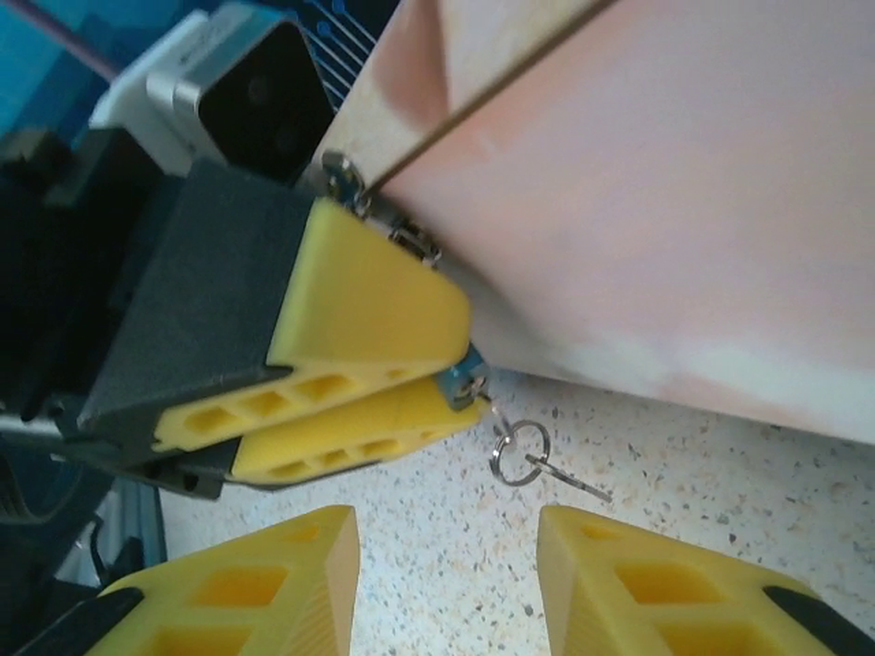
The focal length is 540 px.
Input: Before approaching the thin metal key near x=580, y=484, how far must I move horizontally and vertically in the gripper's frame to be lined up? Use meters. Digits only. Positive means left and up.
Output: (-0.049, -0.061)
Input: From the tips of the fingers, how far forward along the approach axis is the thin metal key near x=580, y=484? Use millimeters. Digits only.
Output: 80
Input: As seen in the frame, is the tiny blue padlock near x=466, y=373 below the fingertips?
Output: no
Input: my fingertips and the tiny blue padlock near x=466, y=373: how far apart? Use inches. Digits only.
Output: 1.3
